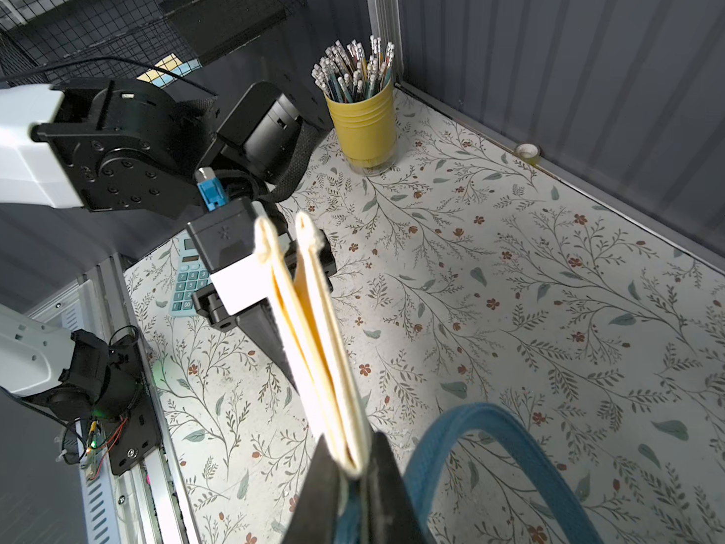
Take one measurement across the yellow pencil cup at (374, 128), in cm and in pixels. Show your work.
Actual size ≈ 10.1 cm
Endpoints: (339, 139), (395, 122)
Size in the image = √((395 - 339)² + (139 - 122)²) = 59 px
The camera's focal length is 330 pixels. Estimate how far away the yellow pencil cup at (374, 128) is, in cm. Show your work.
Depth = focal length × actual size / size in the image = 330 × 10.1 / 59 = 56.5 cm
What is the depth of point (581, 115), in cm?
52.0
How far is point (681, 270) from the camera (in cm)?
44.1
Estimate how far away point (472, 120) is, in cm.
67.2
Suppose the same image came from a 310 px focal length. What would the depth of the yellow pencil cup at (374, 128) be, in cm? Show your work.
Depth = focal length × actual size / size in the image = 310 × 10.1 / 59 = 53.1 cm
